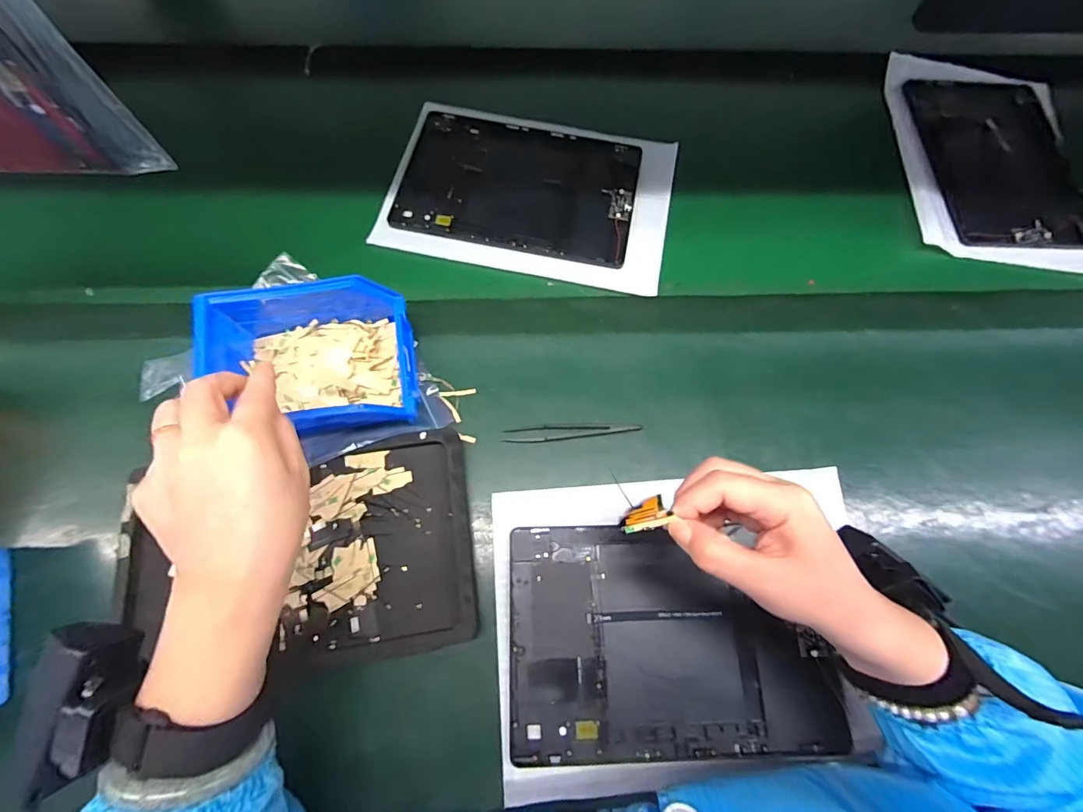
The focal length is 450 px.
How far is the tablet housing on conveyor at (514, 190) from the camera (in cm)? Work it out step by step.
Edge pixels: (405, 167), (632, 209)
Actual size parallel to the image plane ≈ 23.6 cm
Apparent size = √((632 − 405)² + (209 − 167)²) = 231 px
Depth = focal length × actual size / apparent size = 450 × 23.6 / 231 = 46.0 cm
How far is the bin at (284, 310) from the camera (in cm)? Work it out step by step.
Edge pixels: (192, 354), (415, 354)
Actual size parallel to the image plane ≈ 17.6 cm
Apparent size = 415 − 192 = 223 px
Depth = focal length × actual size / apparent size = 450 × 17.6 / 223 = 35.5 cm
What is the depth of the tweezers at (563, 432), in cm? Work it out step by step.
Edge pixels: (502, 438), (637, 424)
Actual size parallel to the image plane ≈ 11.4 cm
Apparent size = √((637 − 502)² + (438 − 424)²) = 136 px
Depth = focal length × actual size / apparent size = 450 × 11.4 / 136 = 37.7 cm
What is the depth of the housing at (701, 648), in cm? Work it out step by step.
Edge pixels: (509, 679), (841, 681)
Actual size parallel to the image plane ≈ 24.4 cm
Apparent size = √((841 − 509)² + (681 − 679)²) = 332 px
Depth = focal length × actual size / apparent size = 450 × 24.4 / 332 = 33.1 cm
